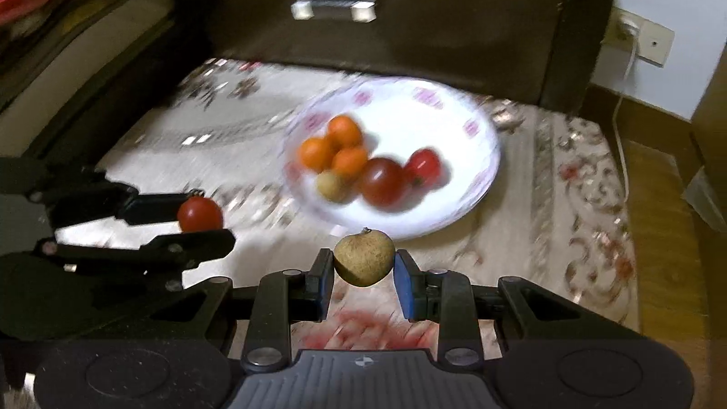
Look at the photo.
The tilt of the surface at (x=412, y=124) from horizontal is 12°.
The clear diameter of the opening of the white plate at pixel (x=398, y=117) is 16.5 cm.
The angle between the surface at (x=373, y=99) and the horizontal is 38°.
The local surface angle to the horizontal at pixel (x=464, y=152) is 33°.
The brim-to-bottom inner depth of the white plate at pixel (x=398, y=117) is 2.8 cm.
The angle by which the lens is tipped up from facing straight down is 36°.
